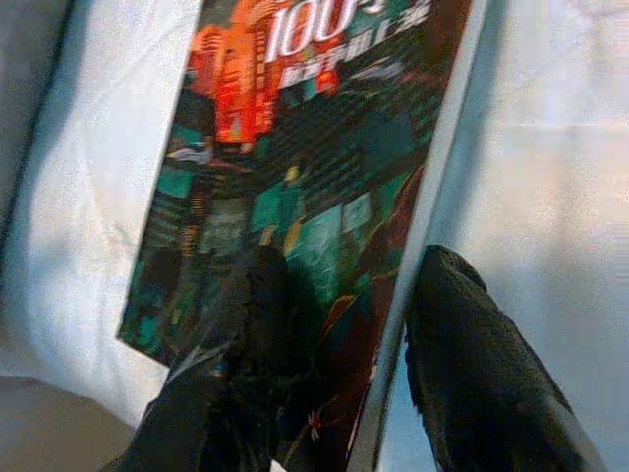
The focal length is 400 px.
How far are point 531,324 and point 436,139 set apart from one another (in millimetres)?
57

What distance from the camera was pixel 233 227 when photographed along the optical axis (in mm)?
152

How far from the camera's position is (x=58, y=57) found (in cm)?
28.5

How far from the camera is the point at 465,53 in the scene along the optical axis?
0.103 meters

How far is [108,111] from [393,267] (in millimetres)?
215

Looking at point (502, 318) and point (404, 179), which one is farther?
point (404, 179)

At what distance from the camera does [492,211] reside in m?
0.119

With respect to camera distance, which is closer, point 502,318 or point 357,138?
point 502,318

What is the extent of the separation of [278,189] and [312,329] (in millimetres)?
59

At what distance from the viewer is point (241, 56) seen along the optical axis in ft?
0.558

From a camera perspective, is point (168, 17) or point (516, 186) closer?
point (516, 186)

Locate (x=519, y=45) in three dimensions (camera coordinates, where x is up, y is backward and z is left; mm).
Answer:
(60, -126, -65)

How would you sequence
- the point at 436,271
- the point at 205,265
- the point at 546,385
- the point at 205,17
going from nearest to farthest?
the point at 546,385
the point at 436,271
the point at 205,265
the point at 205,17

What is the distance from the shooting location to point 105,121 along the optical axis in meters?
0.232

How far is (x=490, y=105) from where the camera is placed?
125 mm

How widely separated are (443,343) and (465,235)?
0.187 ft

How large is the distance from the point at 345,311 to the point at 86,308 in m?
0.177

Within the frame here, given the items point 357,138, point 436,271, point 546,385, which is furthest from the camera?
point 357,138

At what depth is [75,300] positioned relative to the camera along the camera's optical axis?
8.56 inches

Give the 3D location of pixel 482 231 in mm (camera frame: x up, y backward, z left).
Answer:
(1, -119, -50)

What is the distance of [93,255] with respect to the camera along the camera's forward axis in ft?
0.699

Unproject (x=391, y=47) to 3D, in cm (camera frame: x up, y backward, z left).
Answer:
(5.3, -11.3, -2.2)
